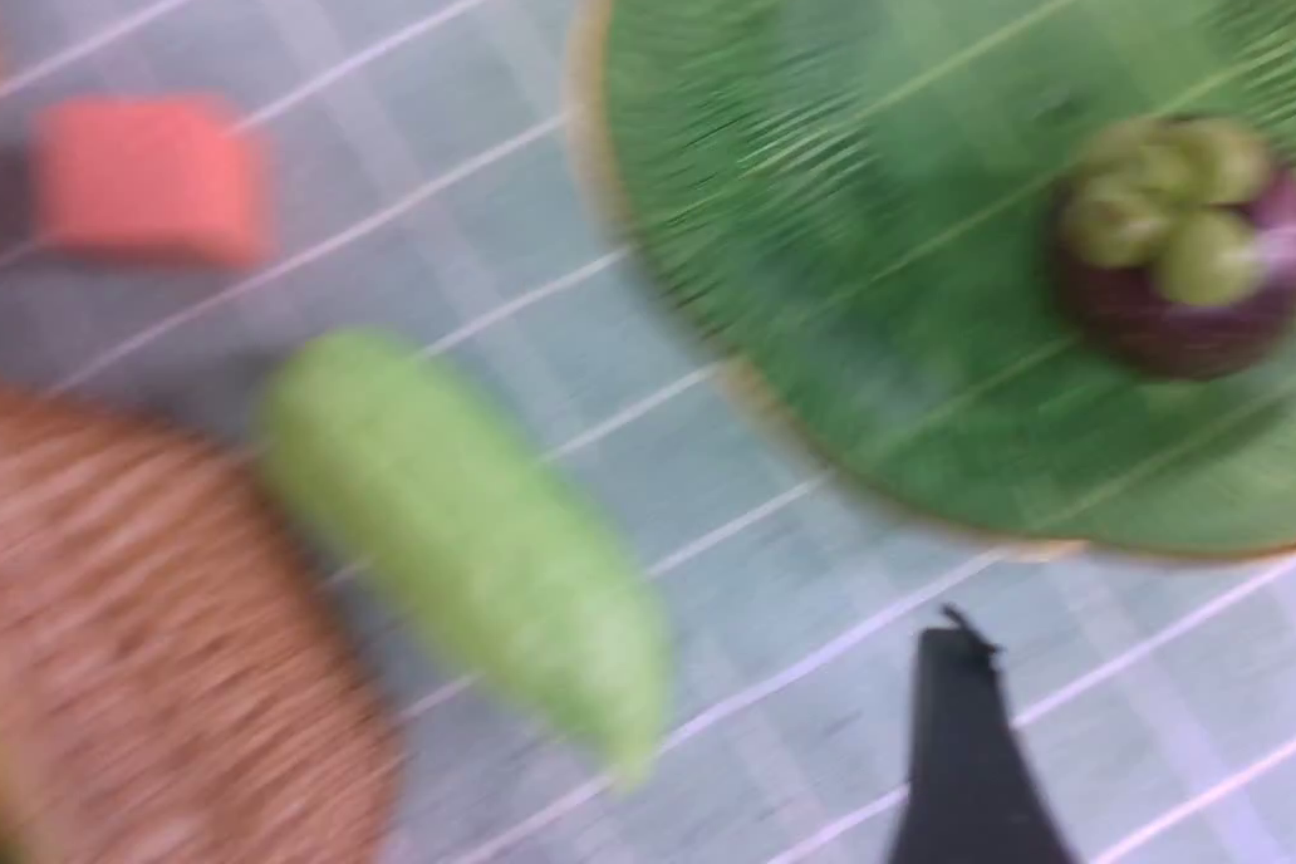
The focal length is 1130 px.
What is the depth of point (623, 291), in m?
0.315
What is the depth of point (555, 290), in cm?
31.6
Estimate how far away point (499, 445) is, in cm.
28.3
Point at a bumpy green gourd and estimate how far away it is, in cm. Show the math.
Location: (398, 464)
Endpoints: (291, 360), (662, 720)
Span in pixels = √((662 - 291)² + (720 - 360)²) = 517 px
Physical span ≈ 12.5 cm
Distance from the camera = focal length × physical span / span in pixels = 1130 × 12.5 / 517 = 27.3 cm
